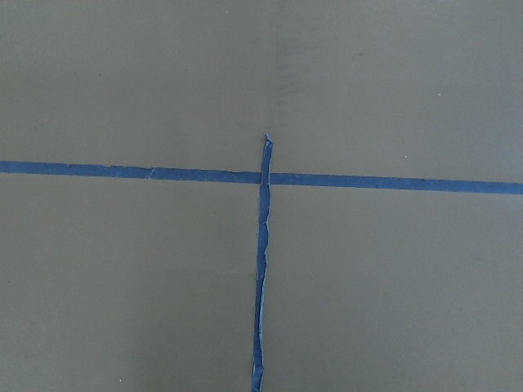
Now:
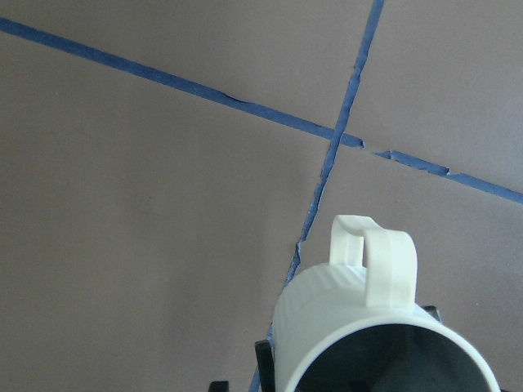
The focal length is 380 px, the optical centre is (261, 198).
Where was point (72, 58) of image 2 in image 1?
[456, 196]
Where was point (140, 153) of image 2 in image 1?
out of view
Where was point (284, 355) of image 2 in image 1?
out of view
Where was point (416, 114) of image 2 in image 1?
out of view
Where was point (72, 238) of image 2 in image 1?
[487, 363]
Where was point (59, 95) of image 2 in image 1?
[451, 231]
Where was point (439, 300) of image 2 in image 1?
out of view
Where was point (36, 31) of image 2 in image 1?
[423, 181]
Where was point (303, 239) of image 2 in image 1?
out of view
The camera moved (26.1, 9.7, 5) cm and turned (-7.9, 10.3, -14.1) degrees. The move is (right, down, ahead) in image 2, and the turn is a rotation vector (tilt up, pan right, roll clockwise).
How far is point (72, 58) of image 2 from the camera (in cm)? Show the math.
Same point in image 1: (456, 196)
Lens distortion: small
Corrected for the turn = (456, 196) rotated by (7.9, -10.3, 14.1) degrees = (378, 182)
Parallax in x = 378 - 72 = 306 px
Pixels from centre = 378 - 261 = 117 px
Depth = (focal length * move right - pixels from centre * move ahead) / parallax = (380 * 26.1 - 117 * 5) / 306 = (9918 - 585) / 306 = 9333 / 306 = 30.5 cm
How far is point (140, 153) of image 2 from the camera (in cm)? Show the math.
Same point in image 1: out of view, so can't triangulate
Depth by eye ~ 32.4 cm
